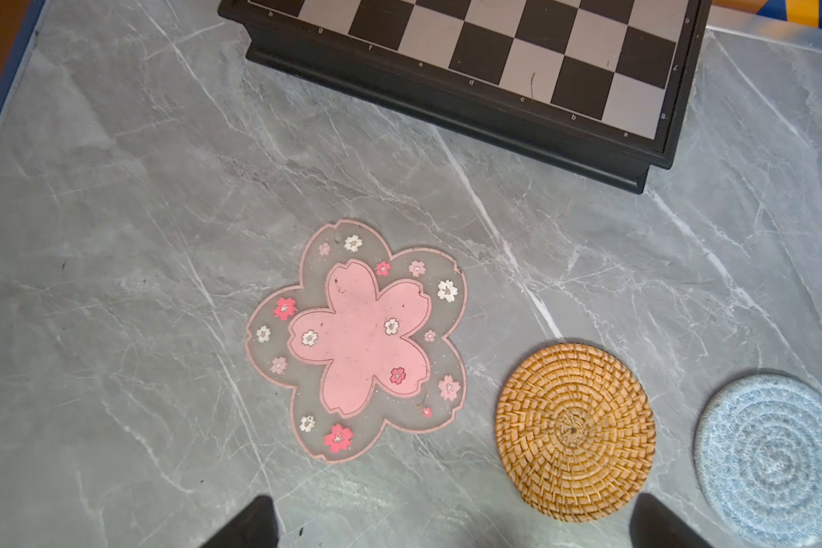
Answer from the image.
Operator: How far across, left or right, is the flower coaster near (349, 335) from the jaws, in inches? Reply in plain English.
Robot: The arm's lateral step to align the jaws with the flower coaster near (349, 335) is 3in to the left.
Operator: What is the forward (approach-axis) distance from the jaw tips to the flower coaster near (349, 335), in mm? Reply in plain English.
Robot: To be level with the flower coaster near (349, 335), the gripper must still advance 157mm.
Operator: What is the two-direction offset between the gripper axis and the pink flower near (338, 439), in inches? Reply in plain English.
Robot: The alignment correction needed for the pink flower near (338, 439) in the end effector's frame is 3in to the left and 4in down.
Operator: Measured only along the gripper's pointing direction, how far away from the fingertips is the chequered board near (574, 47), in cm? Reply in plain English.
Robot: Looking down the gripper's axis, the fingertips are behind the chequered board near (574, 47) by 23cm.
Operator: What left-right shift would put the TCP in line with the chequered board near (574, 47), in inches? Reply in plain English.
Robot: The left-right offset of the chequered board near (574, 47) with respect to the end effector is 3in to the right.
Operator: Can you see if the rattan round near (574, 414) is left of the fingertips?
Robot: No
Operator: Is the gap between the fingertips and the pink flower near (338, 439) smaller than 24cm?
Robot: Yes
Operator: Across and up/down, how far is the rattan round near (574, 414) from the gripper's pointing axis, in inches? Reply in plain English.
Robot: The in-plane displacement from the gripper axis to the rattan round near (574, 414) amounts to 3in to the right and 3in down.
